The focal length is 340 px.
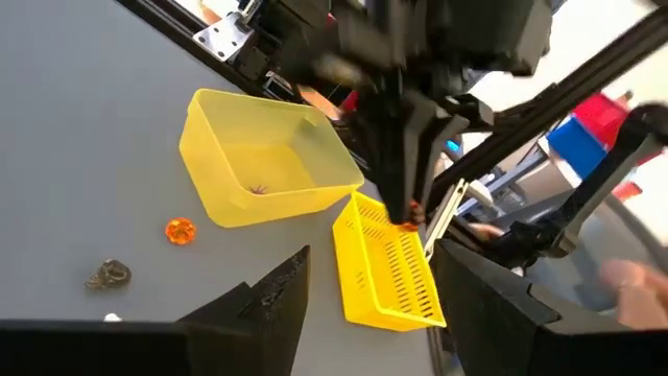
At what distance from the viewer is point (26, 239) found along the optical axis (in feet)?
0.707

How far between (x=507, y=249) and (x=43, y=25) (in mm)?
750

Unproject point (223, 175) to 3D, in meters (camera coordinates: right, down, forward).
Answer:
(-0.096, -0.013, 0.287)

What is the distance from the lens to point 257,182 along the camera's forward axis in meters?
0.388

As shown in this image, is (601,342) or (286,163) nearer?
(601,342)

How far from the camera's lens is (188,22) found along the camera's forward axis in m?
0.472

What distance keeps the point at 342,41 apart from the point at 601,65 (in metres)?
0.440

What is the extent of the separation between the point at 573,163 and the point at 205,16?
2191 millimetres

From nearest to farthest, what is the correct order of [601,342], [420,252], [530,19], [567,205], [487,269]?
[601,342]
[487,269]
[530,19]
[420,252]
[567,205]

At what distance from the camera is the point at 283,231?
1.216 feet

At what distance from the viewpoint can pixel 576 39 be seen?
216.9cm

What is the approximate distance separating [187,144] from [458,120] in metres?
0.248

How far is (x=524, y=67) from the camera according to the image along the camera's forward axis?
193mm

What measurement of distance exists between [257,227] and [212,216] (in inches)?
1.98

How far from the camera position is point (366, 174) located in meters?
0.549

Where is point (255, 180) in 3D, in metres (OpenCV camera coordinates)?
(-0.094, -0.013, 0.388)

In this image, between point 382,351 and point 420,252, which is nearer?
point 382,351

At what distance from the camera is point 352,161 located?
1.378 ft

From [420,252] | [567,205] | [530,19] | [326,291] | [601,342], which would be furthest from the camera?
[567,205]

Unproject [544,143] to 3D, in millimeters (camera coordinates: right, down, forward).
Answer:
(1543, -355, 2498)

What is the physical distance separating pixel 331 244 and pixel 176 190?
18.3 centimetres

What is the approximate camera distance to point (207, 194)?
1.028 ft
